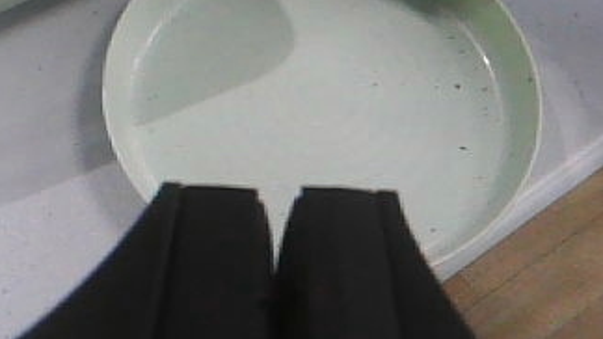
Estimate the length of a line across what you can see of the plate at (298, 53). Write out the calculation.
Actual size ≈ 18.4 cm
Edge pixels: (115, 34), (539, 122)
Size in the image = √((539 - 115)² + (122 - 34)²) = 433 px
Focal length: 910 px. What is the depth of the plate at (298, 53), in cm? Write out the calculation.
Depth = focal length · actual size / size in the image = 910 · 18.4 / 433 = 38.7 cm
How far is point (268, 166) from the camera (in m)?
0.377
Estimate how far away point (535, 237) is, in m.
1.223
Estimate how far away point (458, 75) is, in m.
0.409
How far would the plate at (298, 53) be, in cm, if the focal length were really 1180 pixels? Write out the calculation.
Depth = focal length · actual size / size in the image = 1180 · 18.4 / 433 = 50.1 cm
